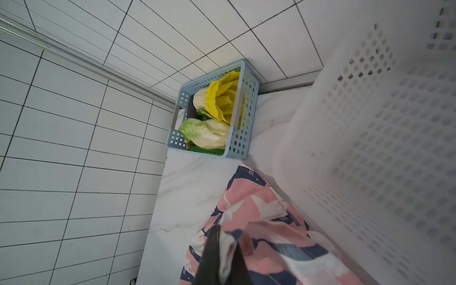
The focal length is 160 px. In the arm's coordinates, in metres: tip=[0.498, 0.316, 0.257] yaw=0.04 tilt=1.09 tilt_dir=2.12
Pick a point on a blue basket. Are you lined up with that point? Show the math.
Blue basket: at (236, 149)
Where the gripper would land if it went straight down: (242, 232)
Error right in the image ≈ -0.131 m
Error up in the image ≈ 0.138 m
Image right, in the arm's axes = (cos(yaw), sin(yaw)) = (cos(0.04), sin(0.04)) = (0.999, 0.040)
Image up, in the arm's axes = (-sin(yaw), cos(yaw)) = (-0.040, 0.999)
Move = error right * image right + error up * image up = -0.131 * (0.999, 0.040) + 0.138 * (-0.040, 0.999) = (-0.136, 0.133) m
Target = tip + move = (0.498, 0.316) + (-0.136, 0.133) = (0.362, 0.449) m
Distance to move = sqrt((-0.136)^2 + 0.133^2) = 0.190 m
Lined up (within 0.02 m)? 0.190 >= 0.02, so no
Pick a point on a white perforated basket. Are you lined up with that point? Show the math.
White perforated basket: at (364, 160)
Where the gripper would land if it went straight down: (242, 232)
Error right in the image ≈ 0.069 m
Error up in the image ≈ 0.082 m
Image right, in the arm's axes = (cos(yaw), sin(yaw)) = (cos(0.04), sin(0.04)) = (0.999, 0.040)
Image up, in the arm's axes = (-sin(yaw), cos(yaw)) = (-0.040, 0.999)
Move = error right * image right + error up * image up = 0.069 * (0.999, 0.040) + 0.082 * (-0.040, 0.999) = (0.066, 0.085) m
Target = tip + move = (0.498, 0.316) + (0.066, 0.085) = (0.564, 0.401) m
Distance to move = sqrt(0.066^2 + 0.085^2) = 0.108 m
Lined up (within 0.02 m)? 0.108 >= 0.02, so no
